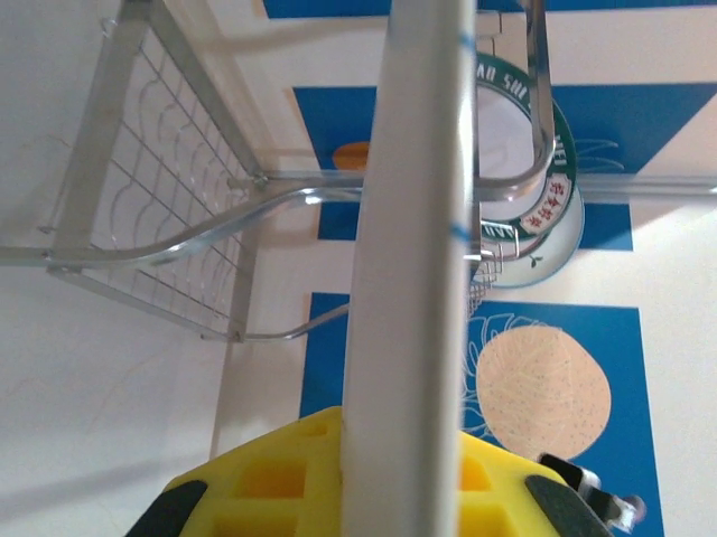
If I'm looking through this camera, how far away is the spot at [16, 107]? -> 34.3 cm
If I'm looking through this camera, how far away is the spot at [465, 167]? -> 6.1 cm
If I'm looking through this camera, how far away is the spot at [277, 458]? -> 7.1 cm
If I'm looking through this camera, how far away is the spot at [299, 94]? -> 68.3 cm
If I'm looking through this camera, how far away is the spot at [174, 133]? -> 50.8 cm
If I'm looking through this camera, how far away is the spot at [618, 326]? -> 80.2 cm
